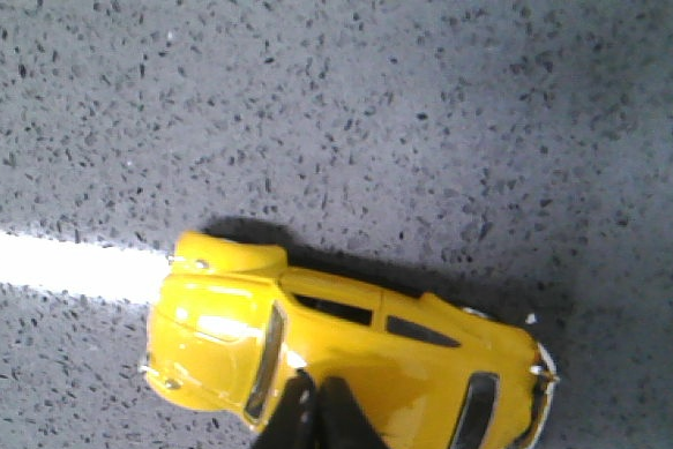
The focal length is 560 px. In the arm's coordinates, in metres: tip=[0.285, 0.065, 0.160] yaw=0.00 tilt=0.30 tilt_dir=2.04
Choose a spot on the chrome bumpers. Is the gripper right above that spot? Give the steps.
Chrome bumpers: pixel (544, 417)
Going straight down, the gripper lands at: (341, 357)
Offset right in the picture ≈ 0.053 m
Offset up in the picture ≈ -0.012 m
Picture right, in the arm's axes = (cos(yaw), sin(yaw)) = (cos(0.00), sin(0.00)) = (1.000, 0.000)
Picture up, in the arm's axes = (-sin(yaw), cos(yaw)) = (0.000, 1.000)
Move = offset right × picture right + offset up × picture up = 0.053 × (1.000, 0.000) + (-0.012) × (0.000, 1.000) = (0.053, -0.012) m
New position = tip + move = (0.285, 0.065) + (0.053, -0.012) = (0.338, 0.053) m
Length of the move = √(0.053² + (-0.012)²) = 0.054 m
Lined up (within 0.02 m)? 0.054 ≥ 0.02, so no
